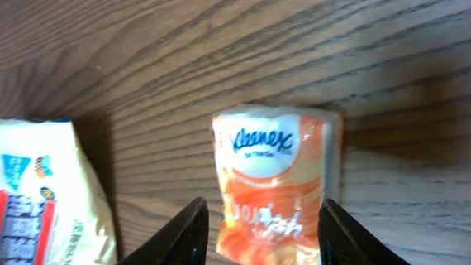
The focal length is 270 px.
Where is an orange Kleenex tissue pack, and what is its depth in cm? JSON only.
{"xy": [278, 142], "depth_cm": 10.2}
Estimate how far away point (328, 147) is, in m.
0.108
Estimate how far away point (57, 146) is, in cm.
17.0
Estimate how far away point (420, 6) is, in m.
0.097
